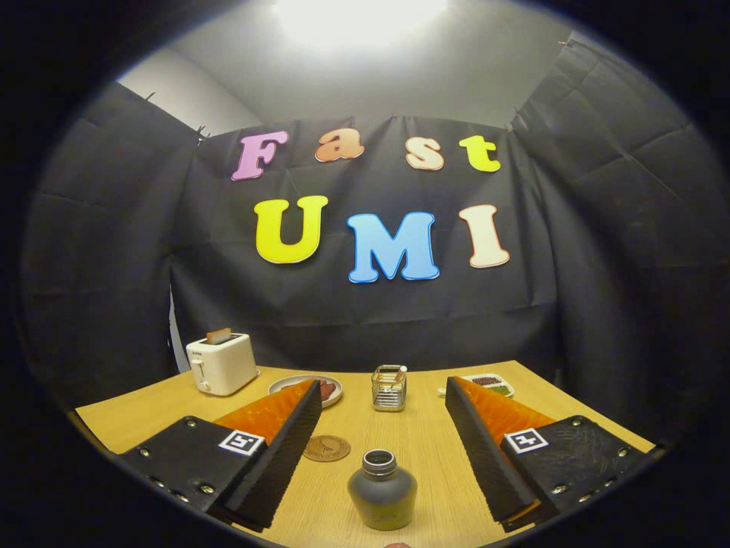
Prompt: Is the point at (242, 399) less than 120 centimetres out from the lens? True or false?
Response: True

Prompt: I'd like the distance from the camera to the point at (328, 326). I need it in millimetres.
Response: 854 millimetres

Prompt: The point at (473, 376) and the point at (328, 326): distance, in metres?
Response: 0.519 metres

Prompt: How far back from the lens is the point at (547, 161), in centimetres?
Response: 67.7 centimetres

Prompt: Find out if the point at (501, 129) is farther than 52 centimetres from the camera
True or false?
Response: True

